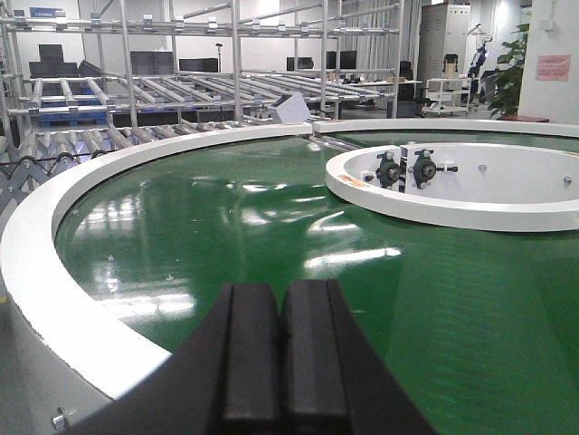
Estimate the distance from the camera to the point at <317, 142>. 144.7 cm.
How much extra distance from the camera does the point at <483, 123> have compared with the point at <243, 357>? 156.2 cm.
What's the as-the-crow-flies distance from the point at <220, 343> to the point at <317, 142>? 137.5 cm.
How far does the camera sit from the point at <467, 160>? 118.9 cm.
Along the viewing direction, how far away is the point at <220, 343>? 9.4 cm.
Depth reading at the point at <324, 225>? 72.1 cm.
